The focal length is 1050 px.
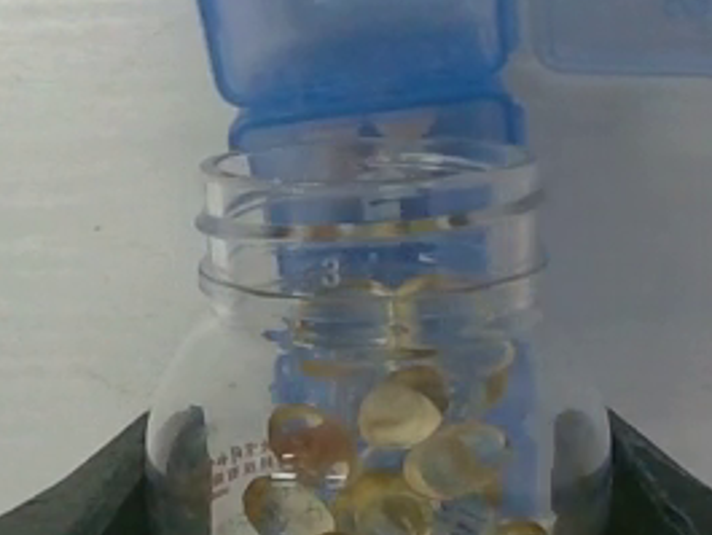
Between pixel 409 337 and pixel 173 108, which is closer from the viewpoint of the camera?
pixel 409 337

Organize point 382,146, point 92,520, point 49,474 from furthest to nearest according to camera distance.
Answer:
point 49,474, point 382,146, point 92,520

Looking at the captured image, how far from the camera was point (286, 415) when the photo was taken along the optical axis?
0.10m

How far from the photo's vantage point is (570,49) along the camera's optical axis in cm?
13.1

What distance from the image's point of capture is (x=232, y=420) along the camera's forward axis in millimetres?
104

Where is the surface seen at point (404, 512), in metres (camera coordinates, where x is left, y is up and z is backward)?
(-0.005, -0.023, -0.098)

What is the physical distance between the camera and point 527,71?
15.7cm

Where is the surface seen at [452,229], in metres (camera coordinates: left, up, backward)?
(-0.009, 0.004, -0.101)

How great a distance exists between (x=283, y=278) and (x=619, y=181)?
8.2 cm

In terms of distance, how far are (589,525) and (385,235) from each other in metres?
0.04

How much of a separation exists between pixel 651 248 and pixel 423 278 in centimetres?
8.4

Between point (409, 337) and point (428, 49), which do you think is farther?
point (428, 49)

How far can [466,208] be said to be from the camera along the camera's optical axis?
0.10 m

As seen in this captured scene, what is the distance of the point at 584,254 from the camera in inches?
6.84

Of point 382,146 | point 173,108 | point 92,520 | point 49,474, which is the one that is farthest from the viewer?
point 49,474

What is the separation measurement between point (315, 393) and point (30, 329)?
0.317 ft

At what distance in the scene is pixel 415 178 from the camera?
10.4 cm

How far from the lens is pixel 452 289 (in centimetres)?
10.1

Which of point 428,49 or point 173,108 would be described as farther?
point 173,108

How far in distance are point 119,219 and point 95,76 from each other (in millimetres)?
24

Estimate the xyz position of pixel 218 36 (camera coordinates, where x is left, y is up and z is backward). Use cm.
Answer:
(1.7, 2.9, -13.5)

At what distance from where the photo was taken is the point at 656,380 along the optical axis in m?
0.19

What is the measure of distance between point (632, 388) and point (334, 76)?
3.45 inches
